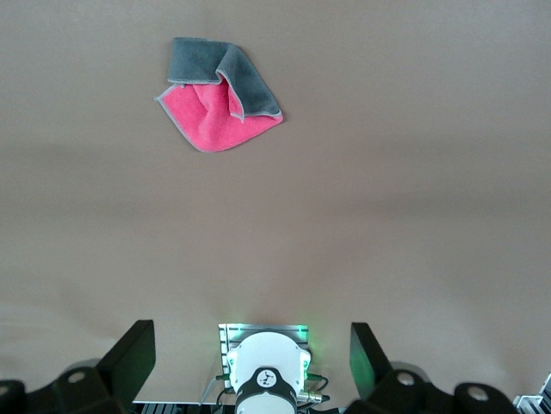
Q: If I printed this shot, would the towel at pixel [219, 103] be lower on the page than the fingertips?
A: nope
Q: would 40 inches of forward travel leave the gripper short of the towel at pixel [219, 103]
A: nope
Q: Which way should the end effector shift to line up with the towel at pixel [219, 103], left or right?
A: left
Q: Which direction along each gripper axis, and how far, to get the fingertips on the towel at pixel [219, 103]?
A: left: 3.0 inches, up: 7.1 inches and forward: 14.6 inches
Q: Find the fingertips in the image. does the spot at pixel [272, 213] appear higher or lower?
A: higher
